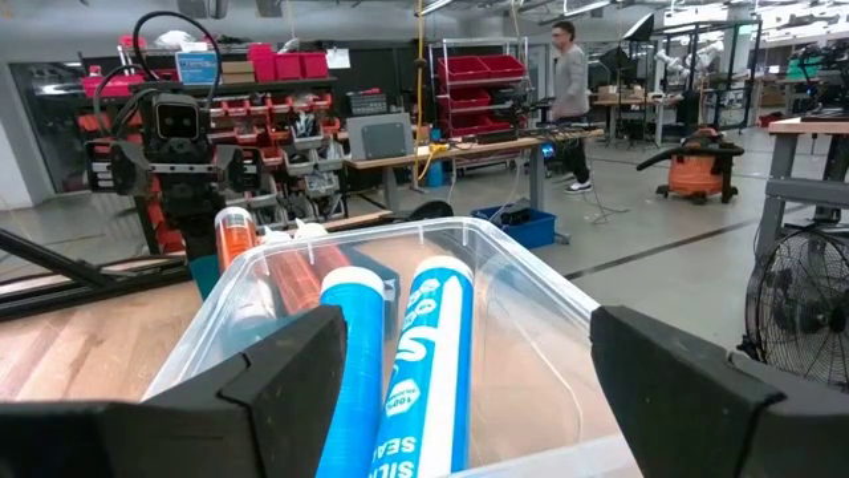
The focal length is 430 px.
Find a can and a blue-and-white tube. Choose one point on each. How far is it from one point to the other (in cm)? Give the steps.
Can: pixel (234, 219), depth: about 56.1 cm
Blue-and-white tube: pixel (422, 436), depth: about 19.9 cm
Offset across the image: about 27.5 cm
Depth offset = 56.1 - 19.9 = 36.2 cm
Total distance = sqrt(offset across the image^2 + depth offset^2) = sqrt(27.5^2 + 36.2^2) = 45.5 cm
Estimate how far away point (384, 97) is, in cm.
425.9
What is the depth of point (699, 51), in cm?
465.2
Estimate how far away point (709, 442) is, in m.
0.066
